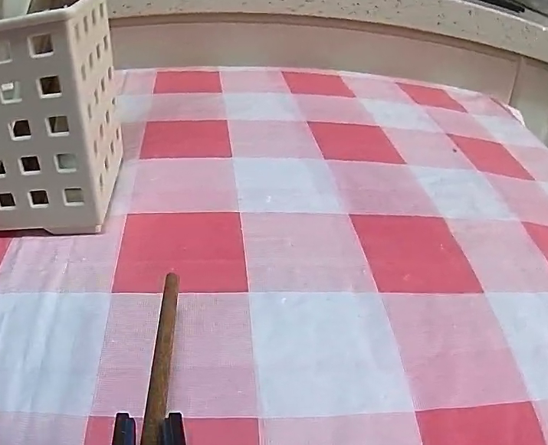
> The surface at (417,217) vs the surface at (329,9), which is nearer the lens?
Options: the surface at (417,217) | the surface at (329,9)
the surface at (417,217)
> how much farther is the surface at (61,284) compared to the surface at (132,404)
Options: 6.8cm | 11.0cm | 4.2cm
4.2cm
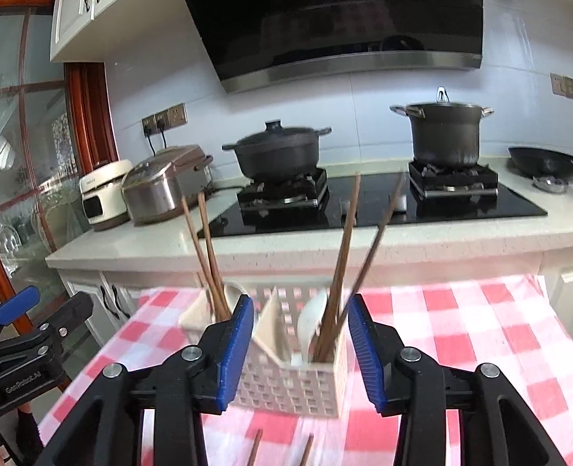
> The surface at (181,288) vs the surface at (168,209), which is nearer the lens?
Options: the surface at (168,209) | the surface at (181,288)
the surface at (181,288)
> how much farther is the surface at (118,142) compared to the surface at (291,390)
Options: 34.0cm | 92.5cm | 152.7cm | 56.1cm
92.5cm
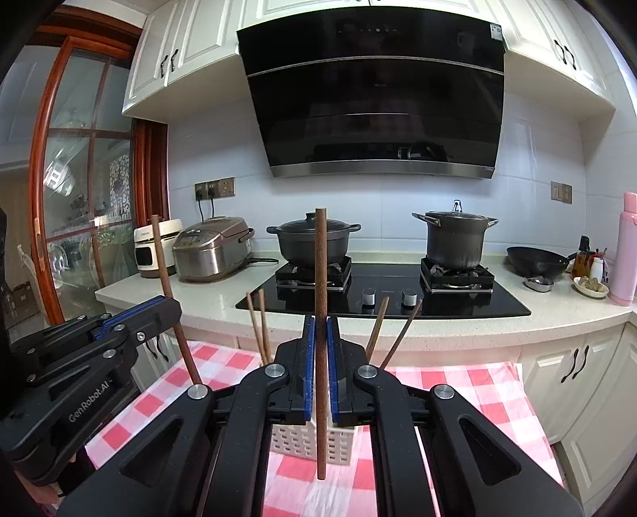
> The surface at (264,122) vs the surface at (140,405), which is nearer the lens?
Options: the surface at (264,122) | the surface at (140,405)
the surface at (140,405)
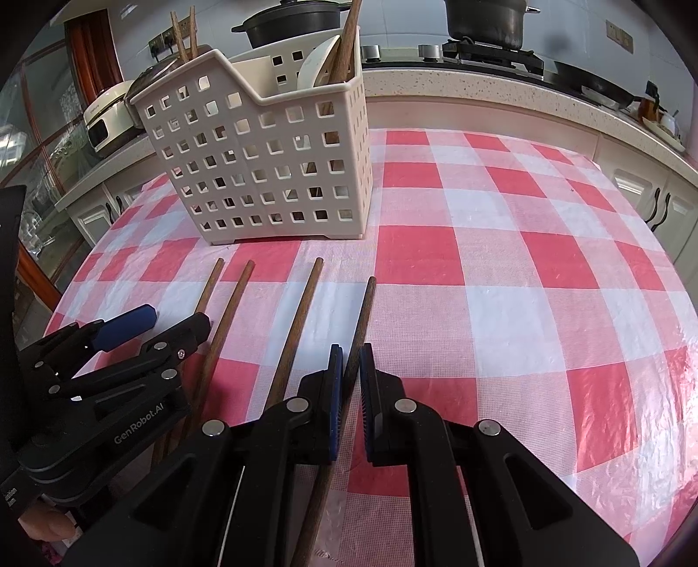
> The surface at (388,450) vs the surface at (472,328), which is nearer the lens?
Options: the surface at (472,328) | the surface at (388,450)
the surface at (388,450)
